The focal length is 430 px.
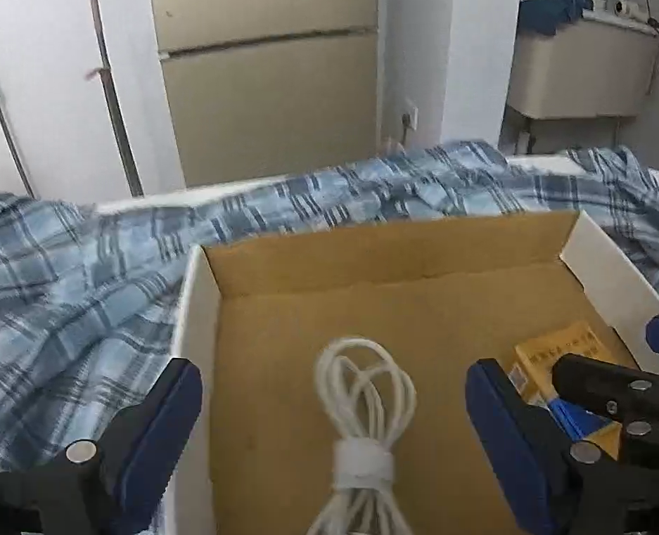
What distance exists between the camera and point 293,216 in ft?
0.98

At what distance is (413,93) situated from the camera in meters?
1.38

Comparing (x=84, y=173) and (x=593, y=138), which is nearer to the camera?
(x=84, y=173)

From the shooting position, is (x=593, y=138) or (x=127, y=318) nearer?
(x=127, y=318)

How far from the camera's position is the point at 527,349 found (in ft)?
0.63

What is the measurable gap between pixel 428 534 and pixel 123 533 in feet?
0.42

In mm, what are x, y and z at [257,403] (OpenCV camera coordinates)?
(-34, 65, 197)

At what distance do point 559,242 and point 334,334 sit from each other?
0.16 meters

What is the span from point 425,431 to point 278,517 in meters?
0.08

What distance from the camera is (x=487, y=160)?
38.6cm

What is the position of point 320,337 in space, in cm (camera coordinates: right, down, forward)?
(-0.5, 3.7, 22.7)

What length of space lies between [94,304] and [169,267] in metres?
0.06

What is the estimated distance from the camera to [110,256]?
273 mm

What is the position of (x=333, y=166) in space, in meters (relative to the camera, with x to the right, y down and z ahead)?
(0.009, -0.274, 1.153)

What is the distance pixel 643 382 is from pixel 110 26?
1.55 metres

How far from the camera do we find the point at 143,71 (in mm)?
1237

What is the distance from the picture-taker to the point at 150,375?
211 millimetres

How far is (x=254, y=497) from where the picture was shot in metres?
0.16

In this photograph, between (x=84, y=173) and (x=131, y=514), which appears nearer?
(x=131, y=514)

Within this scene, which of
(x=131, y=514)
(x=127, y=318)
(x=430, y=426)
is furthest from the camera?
(x=127, y=318)

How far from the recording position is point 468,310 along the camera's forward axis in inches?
9.42

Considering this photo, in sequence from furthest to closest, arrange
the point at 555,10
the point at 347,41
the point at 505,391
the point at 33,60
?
1. the point at 33,60
2. the point at 555,10
3. the point at 347,41
4. the point at 505,391

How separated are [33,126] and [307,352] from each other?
1580 mm
